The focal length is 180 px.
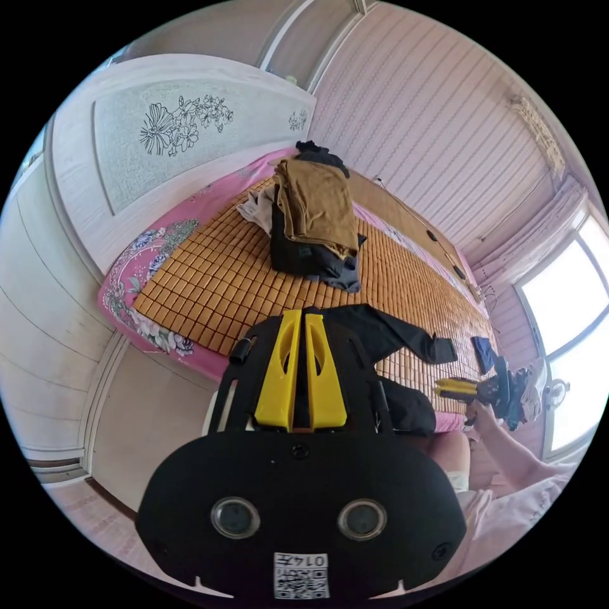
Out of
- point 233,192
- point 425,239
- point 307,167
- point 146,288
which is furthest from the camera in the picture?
point 425,239

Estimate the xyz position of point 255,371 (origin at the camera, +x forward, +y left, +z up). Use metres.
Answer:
(0.077, 0.023, -0.028)

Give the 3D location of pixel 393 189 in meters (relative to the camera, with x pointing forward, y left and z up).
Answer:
(1.612, -0.992, 1.375)

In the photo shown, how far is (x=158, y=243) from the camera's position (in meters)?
0.412

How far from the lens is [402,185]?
153.9 cm

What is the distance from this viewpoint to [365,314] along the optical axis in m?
0.566

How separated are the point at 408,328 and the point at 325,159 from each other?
1459 mm

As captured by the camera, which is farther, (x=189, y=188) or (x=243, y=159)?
(x=243, y=159)

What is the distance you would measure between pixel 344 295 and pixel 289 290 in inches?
7.17

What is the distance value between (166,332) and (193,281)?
0.147m

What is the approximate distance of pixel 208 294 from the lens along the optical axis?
16.03 inches

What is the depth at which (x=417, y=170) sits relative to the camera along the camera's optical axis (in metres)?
1.340

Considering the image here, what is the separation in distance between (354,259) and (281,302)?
288 millimetres

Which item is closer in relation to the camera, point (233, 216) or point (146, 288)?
point (146, 288)

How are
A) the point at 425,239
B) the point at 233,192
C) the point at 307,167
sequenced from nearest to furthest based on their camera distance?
the point at 307,167
the point at 233,192
the point at 425,239

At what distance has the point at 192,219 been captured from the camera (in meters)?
0.498

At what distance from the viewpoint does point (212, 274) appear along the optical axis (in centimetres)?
43.6

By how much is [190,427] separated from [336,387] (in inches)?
36.04

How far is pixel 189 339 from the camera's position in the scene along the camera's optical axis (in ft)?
1.147

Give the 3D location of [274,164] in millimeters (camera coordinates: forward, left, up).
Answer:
(900, 203, 924)

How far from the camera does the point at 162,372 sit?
669mm

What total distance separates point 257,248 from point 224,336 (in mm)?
299

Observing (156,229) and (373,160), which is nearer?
(156,229)
